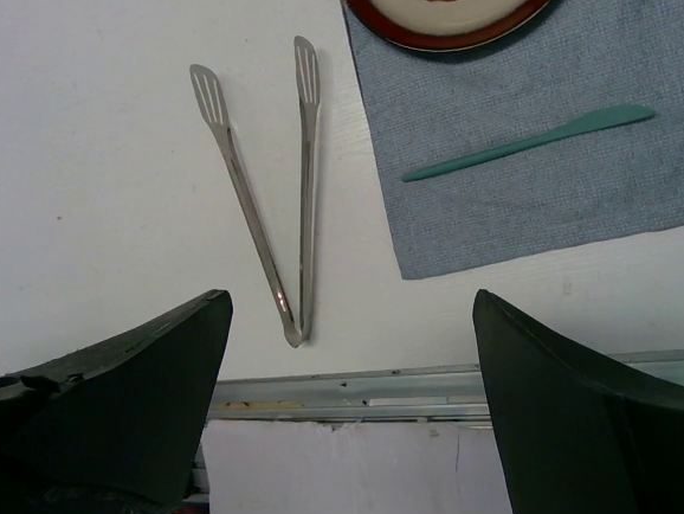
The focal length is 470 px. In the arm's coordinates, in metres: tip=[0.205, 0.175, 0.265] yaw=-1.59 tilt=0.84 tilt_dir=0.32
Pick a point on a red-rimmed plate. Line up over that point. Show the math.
Red-rimmed plate: at (503, 2)
Spot straight below the gripper: (469, 241)
Offset right in the picture ≈ 0.023 m
Offset up in the picture ≈ 0.181 m
Picture right, in the arm's axes = (cos(yaw), sin(yaw)) = (cos(-1.59), sin(-1.59)) = (-0.019, -1.000)
Picture up, in the arm's axes = (-sin(yaw), cos(yaw)) = (1.000, -0.019)
Move = offset right × picture right + offset up × picture up = 0.023 × (-0.019, -1.000) + 0.181 × (1.000, -0.019) = (0.181, -0.026) m
New position = tip + move = (0.205, 0.175) + (0.181, -0.026) = (0.386, 0.149) m
Length of the move = √(0.181² + (-0.026)²) = 0.183 m
Lined up before moving (within 0.02 m)? 0.183 ≥ 0.02, so no
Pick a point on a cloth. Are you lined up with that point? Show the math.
Cloth: at (647, 32)
Spot straight below the gripper: (469, 241)
Offset right in the picture ≈ 0.121 m
Offset up in the picture ≈ 0.152 m
Picture right, in the arm's axes = (cos(yaw), sin(yaw)) = (cos(-1.59), sin(-1.59)) = (-0.019, -1.000)
Picture up, in the arm's axes = (-sin(yaw), cos(yaw)) = (1.000, -0.019)
Move = offset right × picture right + offset up × picture up = 0.121 × (-0.019, -1.000) + 0.152 × (1.000, -0.019) = (0.150, -0.124) m
New position = tip + move = (0.205, 0.175) + (0.150, -0.124) = (0.355, 0.051) m
Length of the move = √(0.150² + (-0.124)²) = 0.195 m
Lined up (within 0.02 m)? 0.195 ≥ 0.02, so no
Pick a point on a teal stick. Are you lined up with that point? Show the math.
Teal stick: at (600, 120)
Spot straight below the gripper: (469, 241)
Offset right in the picture ≈ 0.093 m
Offset up in the picture ≈ 0.093 m
Picture right, in the arm's axes = (cos(yaw), sin(yaw)) = (cos(-1.59), sin(-1.59)) = (-0.019, -1.000)
Picture up, in the arm's axes = (-sin(yaw), cos(yaw)) = (1.000, -0.019)
Move = offset right × picture right + offset up × picture up = 0.093 × (-0.019, -1.000) + 0.093 × (1.000, -0.019) = (0.091, -0.095) m
New position = tip + move = (0.205, 0.175) + (0.091, -0.095) = (0.296, 0.080) m
Length of the move = √(0.091² + (-0.095)²) = 0.132 m
Lined up (within 0.02 m)? 0.132 ≥ 0.02, so no
